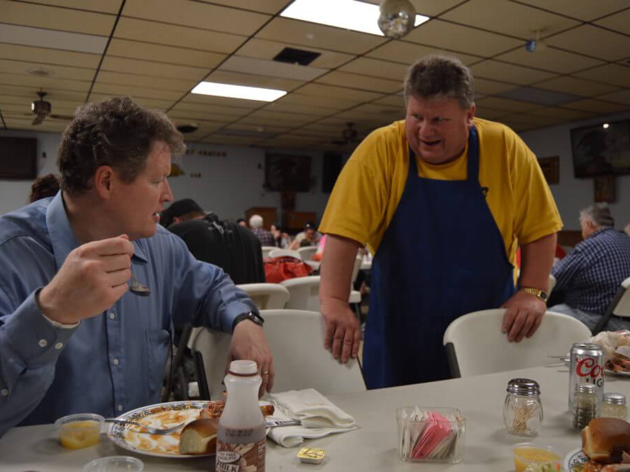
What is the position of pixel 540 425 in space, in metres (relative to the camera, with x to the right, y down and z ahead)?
(0.46, 0.39, 1.12)

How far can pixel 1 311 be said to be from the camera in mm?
1086

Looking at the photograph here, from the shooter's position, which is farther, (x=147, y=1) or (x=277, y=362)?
(x=147, y=1)

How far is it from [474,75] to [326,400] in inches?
233

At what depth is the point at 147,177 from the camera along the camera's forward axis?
1372 mm

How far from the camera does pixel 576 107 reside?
26.4ft

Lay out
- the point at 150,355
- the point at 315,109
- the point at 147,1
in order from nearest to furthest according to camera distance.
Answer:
the point at 150,355, the point at 147,1, the point at 315,109

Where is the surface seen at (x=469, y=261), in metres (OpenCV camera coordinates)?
(0.53, 0.09, 1.91)

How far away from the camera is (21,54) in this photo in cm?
577

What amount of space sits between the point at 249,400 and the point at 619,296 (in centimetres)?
338

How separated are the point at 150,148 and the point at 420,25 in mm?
4071

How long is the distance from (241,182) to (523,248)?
11041 mm

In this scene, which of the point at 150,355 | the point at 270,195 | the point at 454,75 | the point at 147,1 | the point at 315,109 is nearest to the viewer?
the point at 150,355

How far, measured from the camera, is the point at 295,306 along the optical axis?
11.1 ft

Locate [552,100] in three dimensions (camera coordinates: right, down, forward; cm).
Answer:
(330, -188, 766)

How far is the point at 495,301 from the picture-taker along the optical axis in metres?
1.98

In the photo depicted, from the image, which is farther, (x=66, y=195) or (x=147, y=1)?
(x=147, y=1)

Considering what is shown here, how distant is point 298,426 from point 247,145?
38.3ft

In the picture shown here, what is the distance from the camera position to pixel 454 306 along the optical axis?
76.0 inches

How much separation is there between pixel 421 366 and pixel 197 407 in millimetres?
1019

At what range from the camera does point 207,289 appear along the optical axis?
167cm

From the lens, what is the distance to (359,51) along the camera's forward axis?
563 cm
